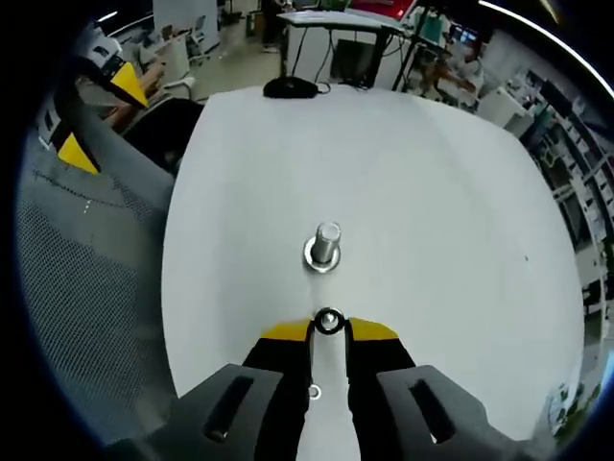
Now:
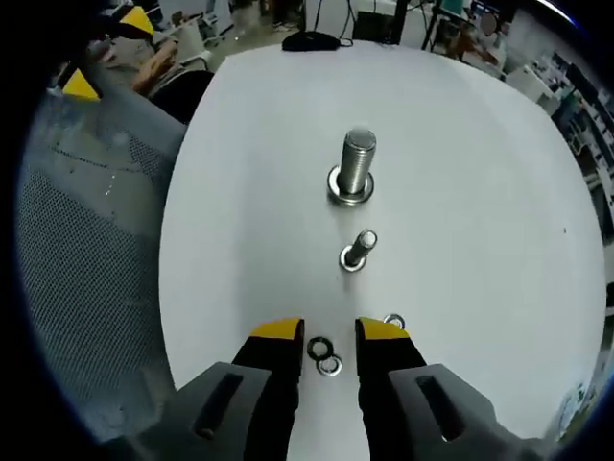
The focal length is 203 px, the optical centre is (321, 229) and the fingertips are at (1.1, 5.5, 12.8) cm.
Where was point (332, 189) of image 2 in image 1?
[306, 259]
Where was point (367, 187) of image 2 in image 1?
[336, 256]
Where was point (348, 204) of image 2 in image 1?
[320, 272]
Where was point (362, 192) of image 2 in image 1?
[331, 261]
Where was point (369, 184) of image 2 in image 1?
[337, 254]
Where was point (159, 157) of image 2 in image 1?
[151, 207]
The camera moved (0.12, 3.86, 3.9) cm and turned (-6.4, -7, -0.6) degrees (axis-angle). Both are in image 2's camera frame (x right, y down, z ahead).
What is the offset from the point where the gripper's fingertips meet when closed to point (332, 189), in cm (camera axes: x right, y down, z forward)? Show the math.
In image 1: (306, 259)
Lens distortion: small
Without the rotation = (306, 259) rotated by (6.4, 7, 0.6) degrees = (331, 236)
Shift in y = 236 - 189 = 47 px
Pixels from centre = 236 - 229 = 7 px
Depth = (focal length * move down - pixels from centre * move ahead) / shift = (203 * 3.86 - 7 * 3.9) / 47 = (783.58 - 27.3) / 47 = 756.28 / 47 = 16.1 cm
Right of the camera = (x - centre x) * depth / focal length = (332 - 321) * 16.1 / 203 = 0.9 cm
Down from the camera = (y - centre y) * depth / focal length = (189 - 229) * 16.1 / 203 = -3.2 cm
From the fingertips = (right, down, depth) - fingertips = (0.9, -3.2, 16.1) - (1.1, 5.5, 12.8) = (-0.2, -8.7, 3.3) cm
Between the fingers? no
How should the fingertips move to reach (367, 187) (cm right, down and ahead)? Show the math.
In image 1: (336, 256)
Lens distortion: small
Without the rotation = (336, 256) rotated by (6.4, 7, 0.6) degrees = (361, 234)
Shift in y = 234 - 187 = 47 px
Pixels from centre = 234 - 229 = 5 px
Depth = (focal length * move down - pixels from centre * move ahead) / shift = (203 * 3.86 - 5 * 3.9) / 47 = (783.58 - 19.5) / 47 = 764.08 / 47 = 16.3 cm
Right of the camera ≈ 3.8 cm
Down from the camera ≈ -3.5 cm
From the fingertips = (right, down, depth) - fingertips = (3.8, -3.5, 16.3) - (1.1, 5.5, 12.8) = (2.7, -9.0, 3.5) cm
Between the fingers? no
